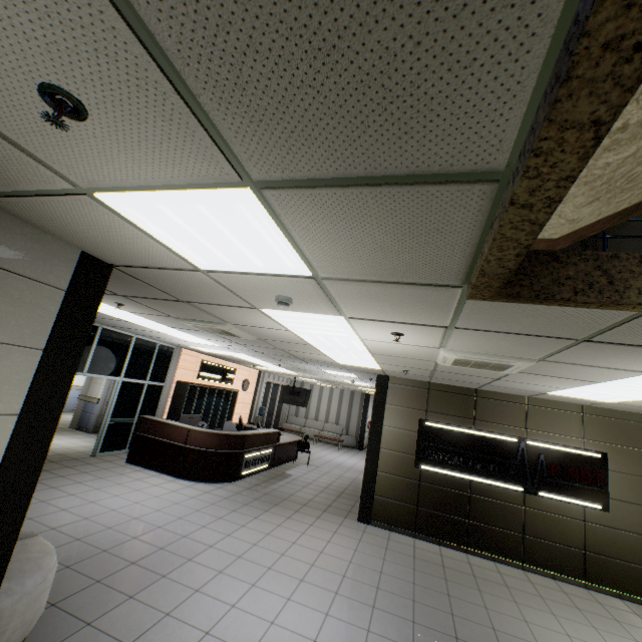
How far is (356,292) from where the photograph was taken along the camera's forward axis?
8.09ft

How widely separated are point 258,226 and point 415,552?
6.87 meters

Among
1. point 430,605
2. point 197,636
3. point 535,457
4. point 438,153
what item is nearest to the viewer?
point 438,153

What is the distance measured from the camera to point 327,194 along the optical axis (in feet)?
4.44

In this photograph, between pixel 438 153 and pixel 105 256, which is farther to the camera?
pixel 105 256

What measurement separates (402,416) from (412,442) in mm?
595

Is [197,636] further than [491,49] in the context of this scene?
Yes

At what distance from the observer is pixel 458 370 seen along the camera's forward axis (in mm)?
5215

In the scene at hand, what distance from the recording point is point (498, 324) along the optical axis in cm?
261

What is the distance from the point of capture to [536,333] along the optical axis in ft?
8.74

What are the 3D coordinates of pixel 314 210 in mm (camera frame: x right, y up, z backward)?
(-30, 514, -1487)

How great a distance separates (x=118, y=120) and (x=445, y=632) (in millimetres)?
5755

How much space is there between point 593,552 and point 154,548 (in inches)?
300

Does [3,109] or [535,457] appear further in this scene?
[535,457]

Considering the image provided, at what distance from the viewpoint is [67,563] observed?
12.9 feet

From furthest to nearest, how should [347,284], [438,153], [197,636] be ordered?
1. [197,636]
2. [347,284]
3. [438,153]

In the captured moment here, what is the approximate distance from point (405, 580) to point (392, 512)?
6.79ft

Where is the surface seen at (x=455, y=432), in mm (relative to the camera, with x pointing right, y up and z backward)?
(2967, -2459, -7059)

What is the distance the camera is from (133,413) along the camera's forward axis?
370 inches

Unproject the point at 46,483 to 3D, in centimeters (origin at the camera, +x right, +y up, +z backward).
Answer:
(-525, -310, -615)

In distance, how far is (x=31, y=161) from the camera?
151cm

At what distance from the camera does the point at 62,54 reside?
94 cm

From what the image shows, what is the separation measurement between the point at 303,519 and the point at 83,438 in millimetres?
7688
